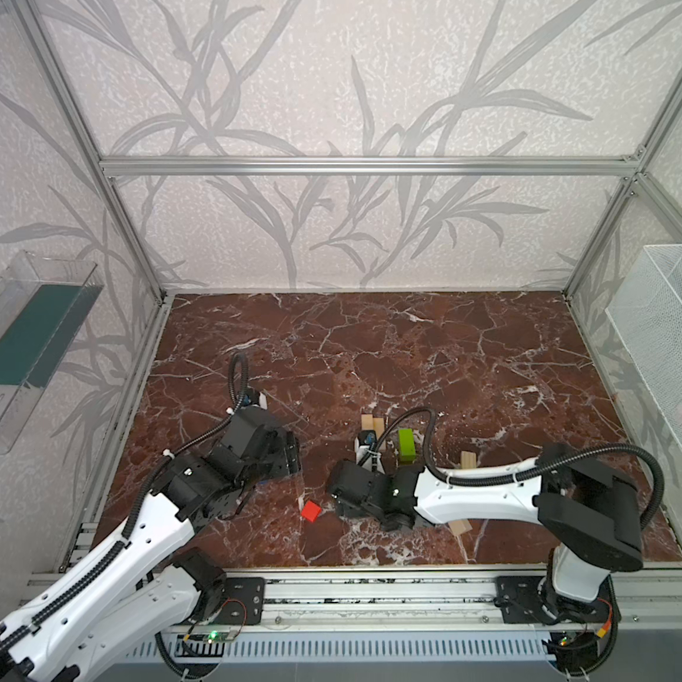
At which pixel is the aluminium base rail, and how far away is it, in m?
(386, 601), 0.766 m
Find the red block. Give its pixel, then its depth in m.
(310, 510), 0.849 m
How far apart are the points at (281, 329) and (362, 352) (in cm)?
22.8
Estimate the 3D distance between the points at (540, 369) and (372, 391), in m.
0.424
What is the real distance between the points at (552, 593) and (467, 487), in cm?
27.2
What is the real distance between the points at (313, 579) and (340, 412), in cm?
34.1
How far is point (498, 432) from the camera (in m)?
0.963
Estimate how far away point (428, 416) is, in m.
0.993
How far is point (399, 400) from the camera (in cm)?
102.0
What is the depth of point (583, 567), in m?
0.557
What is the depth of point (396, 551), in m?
0.808
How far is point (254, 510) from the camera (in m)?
0.856
